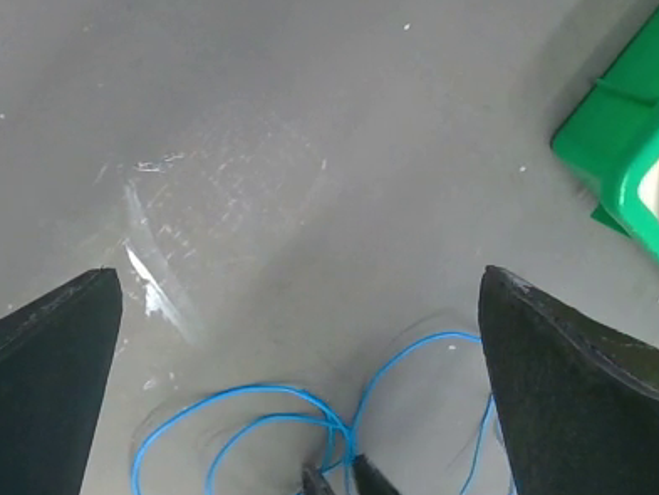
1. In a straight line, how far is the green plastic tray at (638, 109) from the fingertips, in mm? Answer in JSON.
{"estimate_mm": 219}
